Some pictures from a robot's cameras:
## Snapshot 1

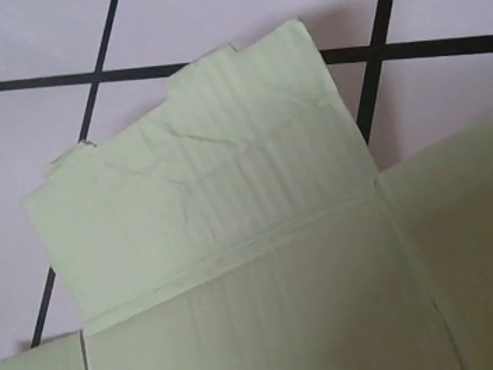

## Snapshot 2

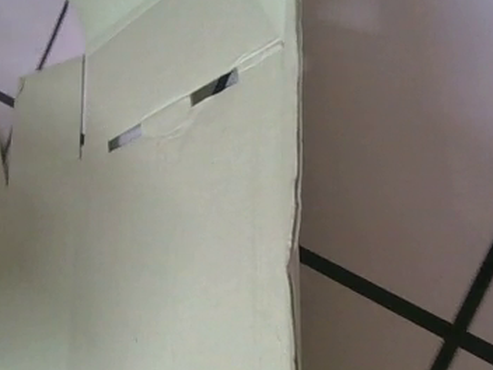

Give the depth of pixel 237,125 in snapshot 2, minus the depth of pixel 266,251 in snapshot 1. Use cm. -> 2.8 cm
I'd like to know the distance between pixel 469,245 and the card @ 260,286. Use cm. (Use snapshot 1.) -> 5.0 cm
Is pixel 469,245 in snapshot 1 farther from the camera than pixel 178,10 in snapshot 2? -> nope
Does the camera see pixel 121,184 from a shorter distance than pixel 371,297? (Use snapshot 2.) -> nope
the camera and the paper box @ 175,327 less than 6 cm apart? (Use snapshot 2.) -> nope
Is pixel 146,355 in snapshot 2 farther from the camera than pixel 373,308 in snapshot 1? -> yep
